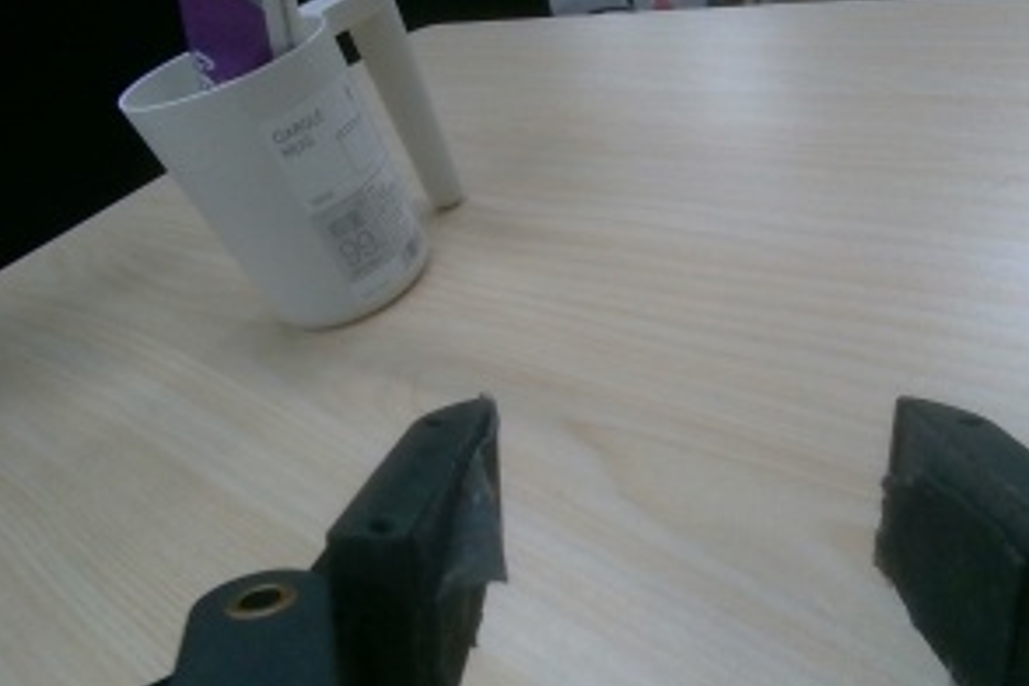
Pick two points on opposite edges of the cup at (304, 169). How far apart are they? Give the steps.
Actual span ≈ 9.3 cm
Edges: (262, 67), (365, 313)
Span in pixels = √((365 - 262)² + (313 - 67)²) = 267 px
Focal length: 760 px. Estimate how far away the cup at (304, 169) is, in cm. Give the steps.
Distance = focal length × actual span / span in pixels = 760 × 9.3 / 267 = 26.5 cm
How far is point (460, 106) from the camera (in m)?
0.454
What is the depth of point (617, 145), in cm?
36.1
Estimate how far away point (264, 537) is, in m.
0.224
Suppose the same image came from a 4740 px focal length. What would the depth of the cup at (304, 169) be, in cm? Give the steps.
Distance = focal length × actual span / span in pixels = 4740 × 9.3 / 267 = 165.1 cm
